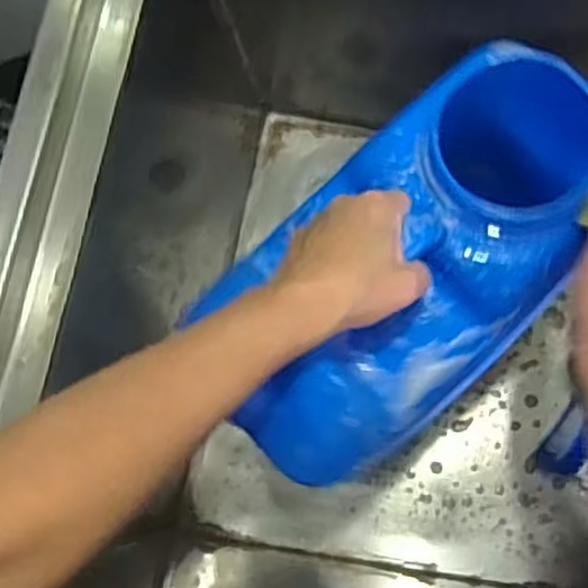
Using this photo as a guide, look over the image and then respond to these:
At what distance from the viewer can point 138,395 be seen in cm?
37.7

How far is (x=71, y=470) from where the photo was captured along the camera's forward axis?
0.350 m

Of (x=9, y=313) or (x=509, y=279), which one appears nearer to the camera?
(x=509, y=279)

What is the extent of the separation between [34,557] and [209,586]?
54.8 cm

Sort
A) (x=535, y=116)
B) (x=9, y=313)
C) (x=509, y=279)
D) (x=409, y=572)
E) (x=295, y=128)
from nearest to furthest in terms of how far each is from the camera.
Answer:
(x=509, y=279), (x=9, y=313), (x=535, y=116), (x=409, y=572), (x=295, y=128)

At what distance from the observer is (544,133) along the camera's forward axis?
61.1cm

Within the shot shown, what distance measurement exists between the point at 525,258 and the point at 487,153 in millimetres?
197

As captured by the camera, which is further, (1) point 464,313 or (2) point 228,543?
(2) point 228,543

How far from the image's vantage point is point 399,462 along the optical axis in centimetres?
85.4

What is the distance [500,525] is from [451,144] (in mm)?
434

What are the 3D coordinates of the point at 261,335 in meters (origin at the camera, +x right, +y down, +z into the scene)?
(-0.014, 0.022, 0.401)

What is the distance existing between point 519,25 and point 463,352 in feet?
1.692

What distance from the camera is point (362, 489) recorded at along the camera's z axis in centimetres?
84.9

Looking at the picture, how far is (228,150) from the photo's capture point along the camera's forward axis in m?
0.947

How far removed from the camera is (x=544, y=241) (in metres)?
0.474

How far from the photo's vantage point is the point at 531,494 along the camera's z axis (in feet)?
2.691

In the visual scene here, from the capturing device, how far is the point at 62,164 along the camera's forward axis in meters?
0.563

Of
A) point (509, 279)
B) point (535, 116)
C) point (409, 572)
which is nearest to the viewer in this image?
point (509, 279)

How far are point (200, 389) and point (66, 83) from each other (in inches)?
11.00

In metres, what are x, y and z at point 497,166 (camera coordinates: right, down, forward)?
(0.181, -0.112, 0.650)

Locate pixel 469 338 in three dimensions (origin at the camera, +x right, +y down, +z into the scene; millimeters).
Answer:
(120, 30, 502)

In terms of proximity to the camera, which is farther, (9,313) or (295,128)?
(295,128)

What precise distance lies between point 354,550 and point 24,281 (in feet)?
1.578
